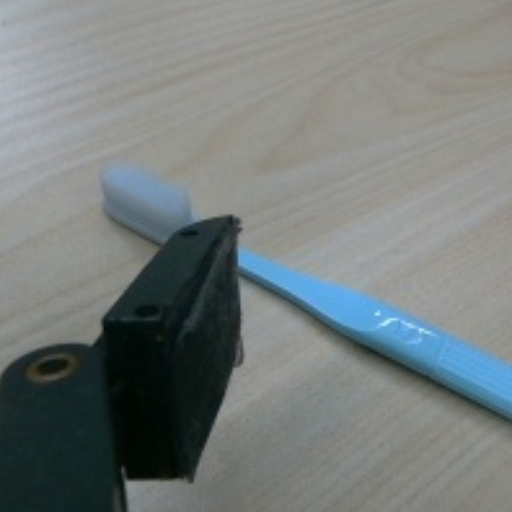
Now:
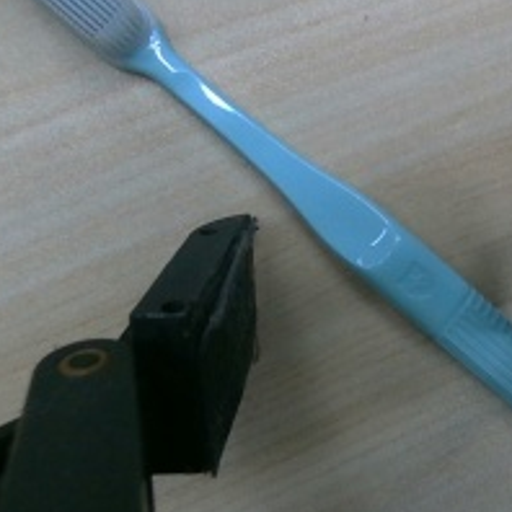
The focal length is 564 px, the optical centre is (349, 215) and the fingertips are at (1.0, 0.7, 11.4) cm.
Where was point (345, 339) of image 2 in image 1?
[364, 406]
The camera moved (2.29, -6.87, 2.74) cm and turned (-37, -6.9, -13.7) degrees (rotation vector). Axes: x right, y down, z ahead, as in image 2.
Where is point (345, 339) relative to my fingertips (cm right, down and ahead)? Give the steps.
In image 1: (364, 406)
Lens distortion: small
With the camera's turn undone = (364, 406) rotated by (37, 6.9, 13.7) degrees = (433, 39)
Disparity in y = 39 − 339 = -300 px
Pixels from centre = 39 − 215 = -176 px
Depth = (focal length × move down − pixels from centre × move ahead) / disparity = (564 × (-6.87) − (-176) × 2.74) / (-300) = (-3874.68 − (-482.24)) / (-300) = -3392.44 / (-300) = 11.3 cm
Right of the camera = (x − centre x) × depth / focal length = (345 − 349) × 11.3 / 564 = -0.1 cm
Down from the camera = (y − centre y) × depth / focal length = (339 − 215) × 11.3 / 564 = 2.5 cm
Offset = (right, down, depth) − fingertips = (-0.1, 2.5, 11.3) − (1.0, 0.7, 11.4) = (-1.1, 1.8, -0.1) cm
If I closed now, would that point be between the fingertips? maybe
